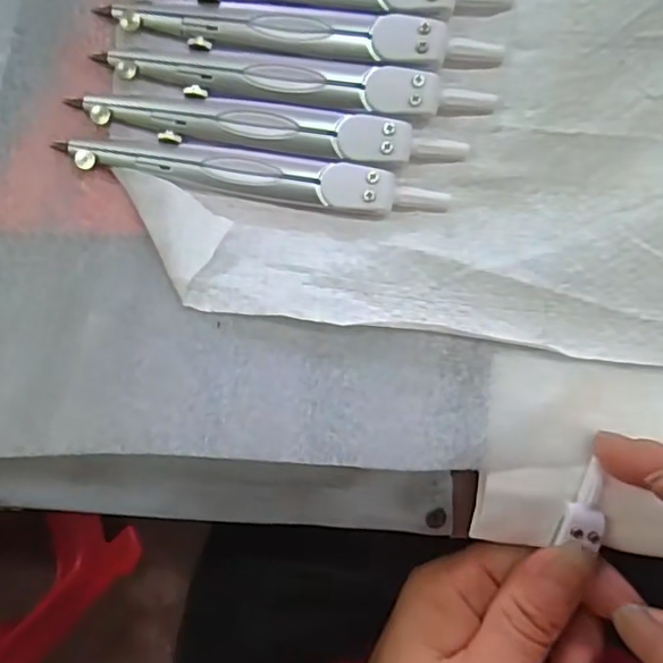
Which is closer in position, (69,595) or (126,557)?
(69,595)

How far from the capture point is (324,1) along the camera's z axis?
0.680ft

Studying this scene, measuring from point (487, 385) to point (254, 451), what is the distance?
8.1 cm

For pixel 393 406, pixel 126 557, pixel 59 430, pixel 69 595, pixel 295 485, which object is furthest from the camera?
pixel 126 557

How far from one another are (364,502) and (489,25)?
0.543 ft

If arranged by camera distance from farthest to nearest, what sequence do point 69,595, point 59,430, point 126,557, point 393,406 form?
point 126,557, point 69,595, point 393,406, point 59,430

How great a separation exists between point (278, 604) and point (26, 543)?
2.724 ft

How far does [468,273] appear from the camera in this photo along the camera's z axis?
0.694 feet

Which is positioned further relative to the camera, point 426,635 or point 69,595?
point 69,595

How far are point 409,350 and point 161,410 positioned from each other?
8.0cm

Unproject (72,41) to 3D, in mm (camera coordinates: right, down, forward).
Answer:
(-86, -96, 211)

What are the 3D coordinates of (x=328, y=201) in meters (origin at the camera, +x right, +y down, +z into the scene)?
(-0.001, -0.042, 0.211)

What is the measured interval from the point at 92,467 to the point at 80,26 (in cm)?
14.7

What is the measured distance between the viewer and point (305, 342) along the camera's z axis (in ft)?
0.664

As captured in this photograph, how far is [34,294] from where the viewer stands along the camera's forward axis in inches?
8.18

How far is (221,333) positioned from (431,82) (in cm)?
10.4

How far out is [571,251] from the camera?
0.700 feet

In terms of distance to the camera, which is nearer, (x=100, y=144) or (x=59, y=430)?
(x=59, y=430)

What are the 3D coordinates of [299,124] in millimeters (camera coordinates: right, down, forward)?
(-11, -67, 210)

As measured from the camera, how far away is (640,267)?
8.52 inches

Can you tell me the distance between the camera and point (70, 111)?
0.703ft

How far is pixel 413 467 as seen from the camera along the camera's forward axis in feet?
0.644

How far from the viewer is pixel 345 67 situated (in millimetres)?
208
